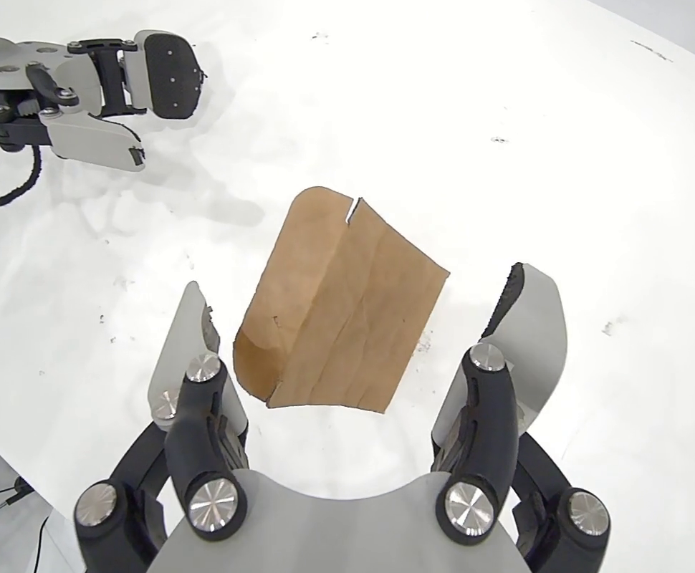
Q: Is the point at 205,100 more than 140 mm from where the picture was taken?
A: yes
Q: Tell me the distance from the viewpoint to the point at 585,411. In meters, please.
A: 0.237 m
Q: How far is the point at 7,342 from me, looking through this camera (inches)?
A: 11.8 in
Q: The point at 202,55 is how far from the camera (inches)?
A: 11.7 in
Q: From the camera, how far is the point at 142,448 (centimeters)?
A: 8.4 cm
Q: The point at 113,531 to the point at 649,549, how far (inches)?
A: 13.0 in
